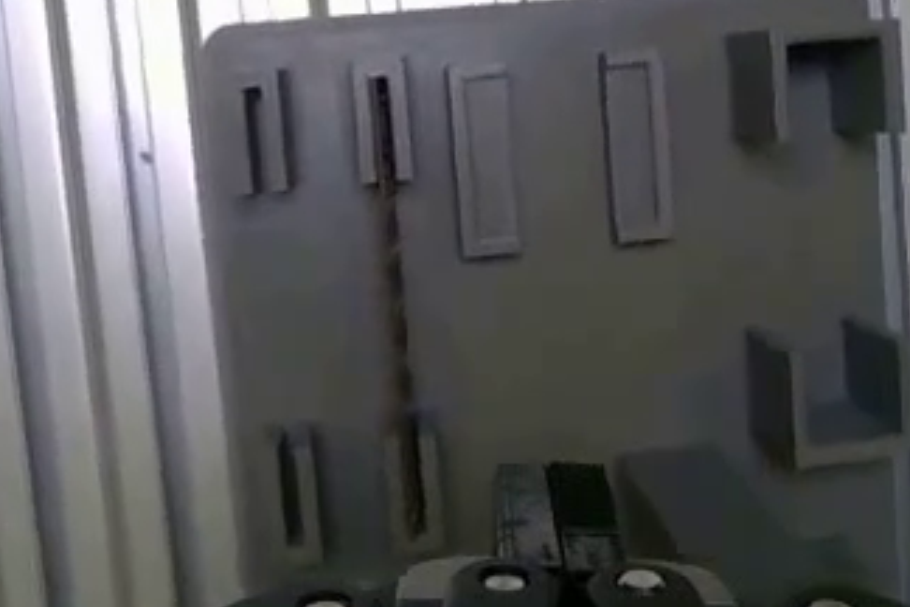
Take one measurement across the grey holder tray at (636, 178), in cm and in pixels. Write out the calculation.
Real size ≈ 20.8 cm
Edges: (218, 314), (880, 282)
Apparent size = √((880 − 218)² + (314 − 282)²) = 663 px
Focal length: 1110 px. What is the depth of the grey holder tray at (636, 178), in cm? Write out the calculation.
Distance from the camera = focal length × real size / apparent size = 1110 × 20.8 / 663 = 34.8 cm
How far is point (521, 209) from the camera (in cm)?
34.1
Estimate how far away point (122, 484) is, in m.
0.34
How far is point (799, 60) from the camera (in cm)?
34.5
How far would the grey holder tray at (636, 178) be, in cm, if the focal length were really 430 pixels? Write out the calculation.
Distance from the camera = focal length × real size / apparent size = 430 × 20.8 / 663 = 13.5 cm
